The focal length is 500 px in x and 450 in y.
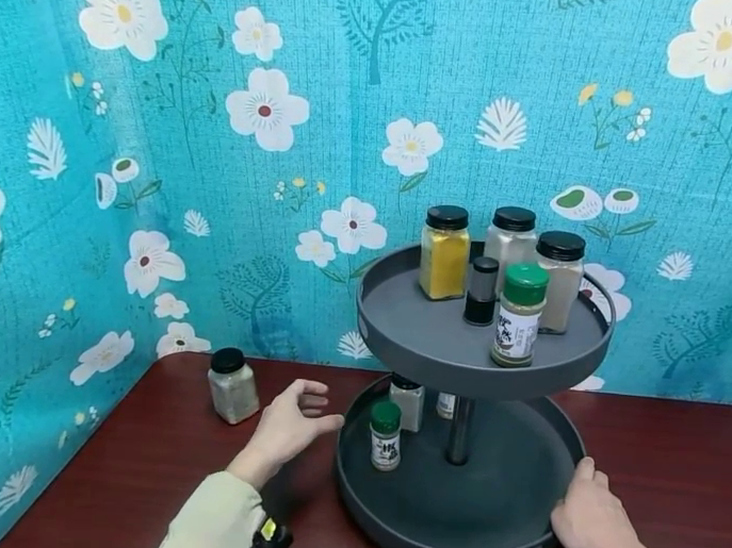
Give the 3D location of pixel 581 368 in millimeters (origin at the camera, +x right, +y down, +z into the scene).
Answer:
(189, 92, 429)

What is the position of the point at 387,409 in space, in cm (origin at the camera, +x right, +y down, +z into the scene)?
(2.6, 17.5, 59.0)

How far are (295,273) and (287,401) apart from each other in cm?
24.1

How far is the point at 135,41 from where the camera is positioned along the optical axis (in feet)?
1.92

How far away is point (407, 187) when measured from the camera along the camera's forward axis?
24.09 inches

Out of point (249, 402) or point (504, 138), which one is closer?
point (504, 138)

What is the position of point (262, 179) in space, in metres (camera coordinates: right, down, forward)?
(-0.130, -0.132, 0.645)

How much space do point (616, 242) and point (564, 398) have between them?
1.034 ft

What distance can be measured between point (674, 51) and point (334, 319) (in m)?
0.56

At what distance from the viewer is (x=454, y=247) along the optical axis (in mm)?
508

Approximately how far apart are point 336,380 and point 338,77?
0.52 metres

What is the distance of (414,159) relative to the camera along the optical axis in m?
0.59

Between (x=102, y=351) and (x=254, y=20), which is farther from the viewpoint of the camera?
(x=102, y=351)

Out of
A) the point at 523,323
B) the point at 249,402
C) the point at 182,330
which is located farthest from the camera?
the point at 182,330

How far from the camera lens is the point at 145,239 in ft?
2.40

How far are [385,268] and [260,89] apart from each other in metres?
0.26

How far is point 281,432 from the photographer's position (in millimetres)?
513

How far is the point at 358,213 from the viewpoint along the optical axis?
2.160 ft

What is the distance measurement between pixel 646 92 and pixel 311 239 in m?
0.45

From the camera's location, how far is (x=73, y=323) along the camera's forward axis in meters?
0.58

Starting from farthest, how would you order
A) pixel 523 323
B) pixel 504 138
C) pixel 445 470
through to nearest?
pixel 445 470, pixel 504 138, pixel 523 323

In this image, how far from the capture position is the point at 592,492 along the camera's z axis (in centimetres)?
51.0

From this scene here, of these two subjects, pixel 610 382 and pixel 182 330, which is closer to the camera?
pixel 610 382
